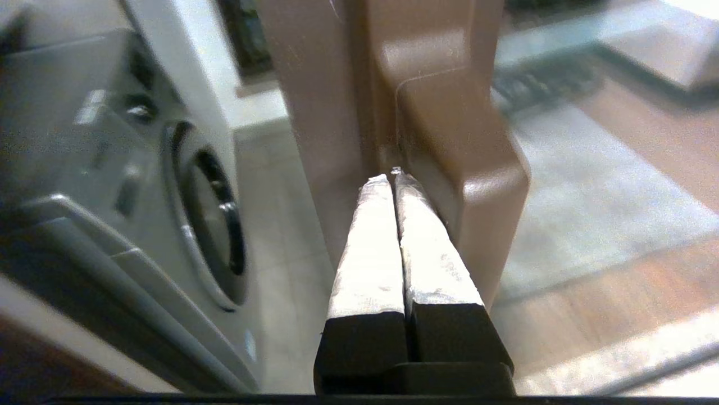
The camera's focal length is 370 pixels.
(1) Give me the depth of the point at (596, 137). [inches]
Solution: about 65.4in
(2) how far away is the point at (104, 175) from the camera in this shot
[inches]
Solution: about 22.3in
(3) Compared to the point at (54, 258), how much farther from the lens is the front-loading washing machine at (141, 186)? [inches]
Solution: about 6.3in
